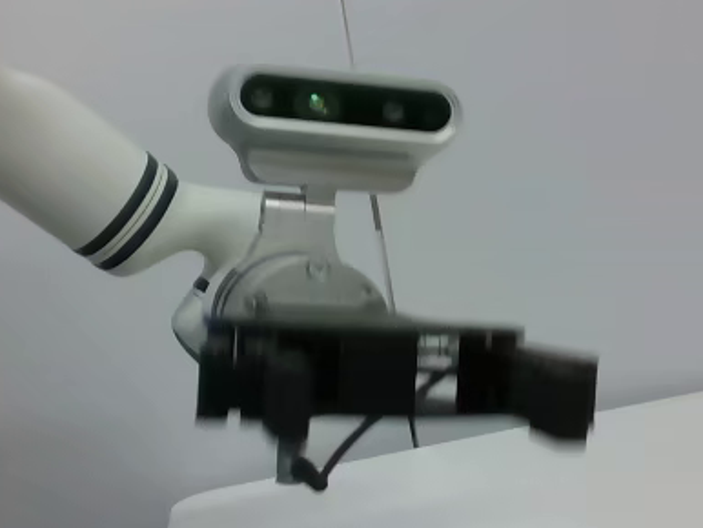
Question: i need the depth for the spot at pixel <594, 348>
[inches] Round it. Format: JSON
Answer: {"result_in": 34}

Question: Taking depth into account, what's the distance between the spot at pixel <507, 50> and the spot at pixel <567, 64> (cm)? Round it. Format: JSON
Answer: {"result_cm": 5}

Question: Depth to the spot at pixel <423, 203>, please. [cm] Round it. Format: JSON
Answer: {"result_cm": 85}

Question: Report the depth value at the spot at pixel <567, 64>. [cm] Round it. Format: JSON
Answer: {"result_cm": 84}

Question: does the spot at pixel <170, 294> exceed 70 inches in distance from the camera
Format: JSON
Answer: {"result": false}

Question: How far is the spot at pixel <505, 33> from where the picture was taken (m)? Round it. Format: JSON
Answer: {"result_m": 0.84}

